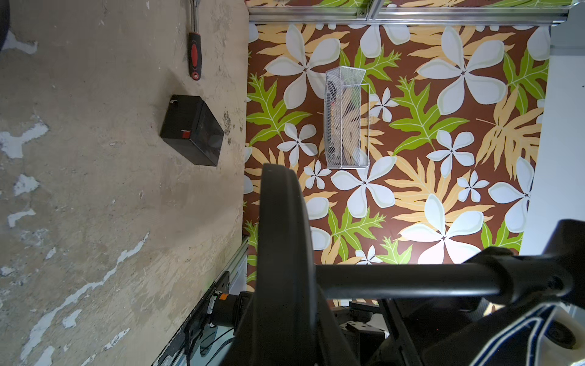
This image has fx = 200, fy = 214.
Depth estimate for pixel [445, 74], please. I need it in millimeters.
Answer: Close to 665 millimeters.
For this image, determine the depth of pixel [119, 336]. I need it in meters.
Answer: About 0.252 meters.
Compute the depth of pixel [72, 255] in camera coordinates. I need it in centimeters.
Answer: About 19.4 centimeters.
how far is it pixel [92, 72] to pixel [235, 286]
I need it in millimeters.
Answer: Roughly 640 millimeters.
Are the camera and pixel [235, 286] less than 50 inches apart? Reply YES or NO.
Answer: YES.
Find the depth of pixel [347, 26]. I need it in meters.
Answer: 0.688 meters from the camera.
